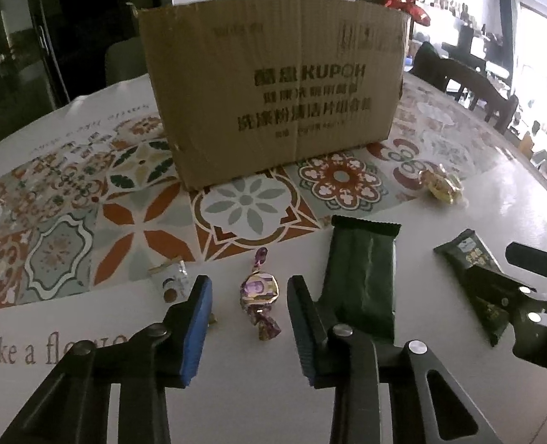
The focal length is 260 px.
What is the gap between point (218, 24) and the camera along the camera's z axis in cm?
11.9

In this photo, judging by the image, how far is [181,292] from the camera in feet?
0.46

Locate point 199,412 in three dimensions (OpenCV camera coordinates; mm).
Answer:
(-36, 102, 104)

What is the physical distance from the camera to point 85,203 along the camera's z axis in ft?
0.68

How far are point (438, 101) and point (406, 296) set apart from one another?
1.462 feet

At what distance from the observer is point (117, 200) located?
0.683 feet

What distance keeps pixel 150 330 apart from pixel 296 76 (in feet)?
0.59

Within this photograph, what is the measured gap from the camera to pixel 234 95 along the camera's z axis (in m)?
0.16

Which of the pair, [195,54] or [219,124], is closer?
[195,54]

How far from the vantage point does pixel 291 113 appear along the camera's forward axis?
0.19 meters

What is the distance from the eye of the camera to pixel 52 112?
43.6 cm

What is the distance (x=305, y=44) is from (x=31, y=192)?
358mm

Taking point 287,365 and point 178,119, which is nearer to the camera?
point 287,365

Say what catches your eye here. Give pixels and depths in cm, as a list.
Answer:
- cardboard box [273,88]: 16.8 cm
- patterned mat [135,201]: 20.7 cm
- small silver wrapper [171,282]: 14.6 cm
- plain green packet [363,280]: 14.8 cm
- purple candy [259,293]: 13.7 cm

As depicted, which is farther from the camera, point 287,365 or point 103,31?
point 103,31

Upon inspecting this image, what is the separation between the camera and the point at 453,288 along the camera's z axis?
0.15m

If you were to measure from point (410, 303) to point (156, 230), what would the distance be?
192 mm

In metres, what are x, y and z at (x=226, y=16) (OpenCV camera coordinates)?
(-0.025, -0.124, 0.117)
